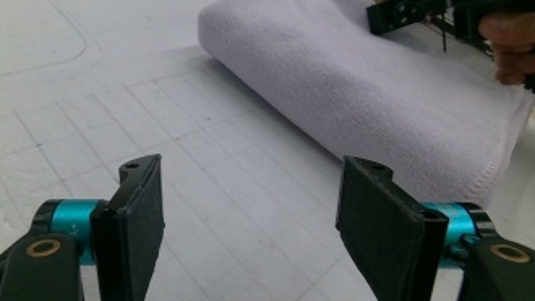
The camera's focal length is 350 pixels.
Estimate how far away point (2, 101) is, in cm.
17.0
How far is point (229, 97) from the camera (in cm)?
22.2
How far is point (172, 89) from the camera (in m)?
0.212
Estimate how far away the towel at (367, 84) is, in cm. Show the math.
Physical span ≈ 18.5 cm
Edge pixels: (220, 0), (507, 165)
Apparent span = sqrt((507 - 220)^2 + (165 - 0)^2) = 331 px
Distance = focal length * physical span / apparent span = 350 * 18.5 / 331 = 19.6 cm
